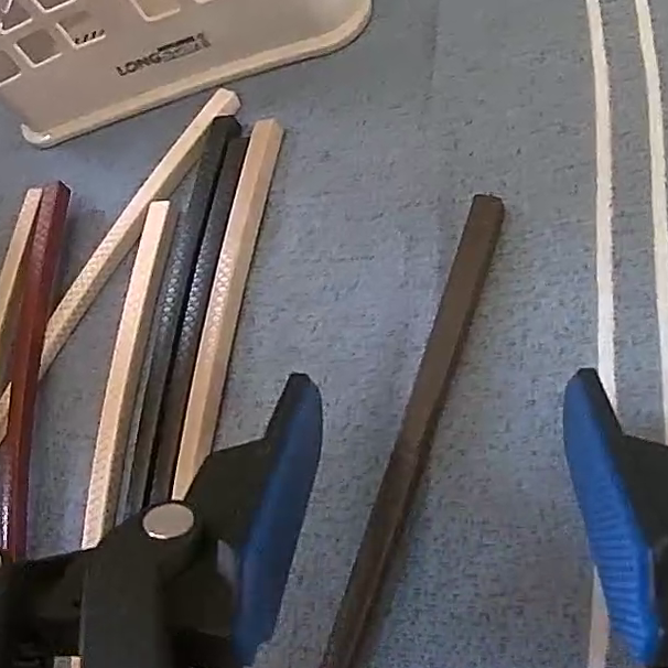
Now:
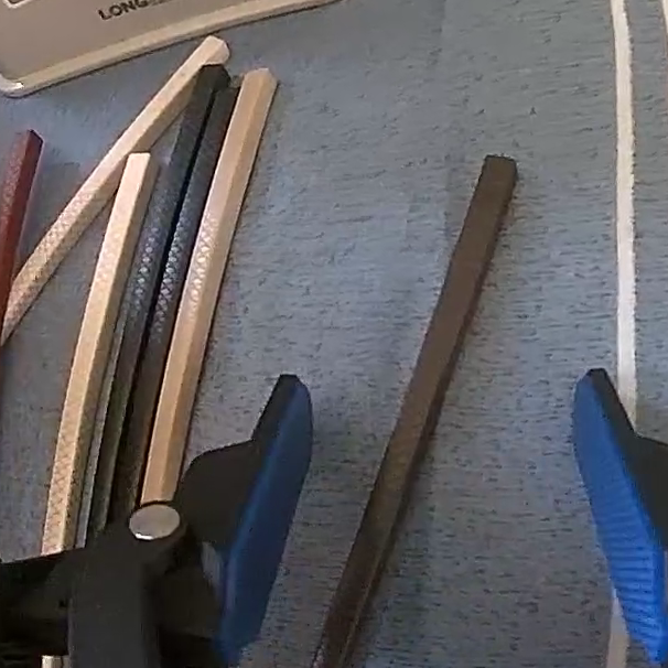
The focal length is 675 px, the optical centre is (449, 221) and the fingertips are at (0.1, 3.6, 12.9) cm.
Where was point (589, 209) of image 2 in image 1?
[571, 242]
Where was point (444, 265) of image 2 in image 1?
[438, 299]
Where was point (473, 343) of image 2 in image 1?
[465, 371]
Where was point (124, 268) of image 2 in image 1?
[149, 307]
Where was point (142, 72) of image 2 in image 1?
[160, 124]
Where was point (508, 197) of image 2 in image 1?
[496, 234]
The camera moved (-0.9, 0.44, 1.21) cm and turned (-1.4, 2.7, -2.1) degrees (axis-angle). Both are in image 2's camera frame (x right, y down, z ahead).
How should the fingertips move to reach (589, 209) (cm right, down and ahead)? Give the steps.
Same point in image 1: (571, 242)
Lens distortion: small
Corrected for the turn = (571, 242) rotated by (1.4, -2.7, 2.1) degrees = (538, 229)
Parallax in x = 538 - 589 = -51 px
Pixels from centre = 538 - 449 = 89 px
Depth = (focal length * move right - pixels from centre * move ahead) / parallax = (675 * (-0.9) - 89 * 1.21) / (-51) = (-607.5 - 107.69) / (-51) = -715.19 / (-51) = 14.0 cm
Right of the camera = (x - centre x) * depth / focal length = (589 - 449) * 14.0 / 675 = 2.9 cm
Down from the camera = (y - centre y) * depth / focal length = (209 - 221) * 14.0 / 675 = -0.2 cm
Offset = (right, down, depth) - fingertips = (2.9, -0.2, 14.0) - (0.1, 3.6, 12.9) = (2.8, -3.8, 1.1) cm
Would closing now pinch that exact spot? no
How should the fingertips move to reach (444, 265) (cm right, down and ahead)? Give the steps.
Same point in image 1: (438, 299)
Lens distortion: small
Corrected for the turn = (438, 299) rotated by (1.4, -2.7, 2.1) degrees = (404, 281)
Parallax in x = 404 - 444 = -40 px
Pixels from centre = 404 - 449 = -45 px
Depth = (focal length * move right - pixels from centre * move ahead) / parallax = (675 * (-0.9) - (-45) * 1.21) / (-40) = (-607.5 - (-54.45)) / (-40) = -553.05 / (-40) = 13.8 cm
Right of the camera = (x - centre x) * depth / focal length = (444 - 449) * 13.8 / 675 = -0.1 cm
Down from the camera = (y - centre y) * depth / focal length = (265 - 221) * 13.8 / 675 = 0.9 cm
Offset = (right, down, depth) - fingertips = (-0.1, 0.9, 13.8) - (0.1, 3.6, 12.9) = (-0.2, -2.7, 0.9) cm
Would closing now pinch that exact spot? no
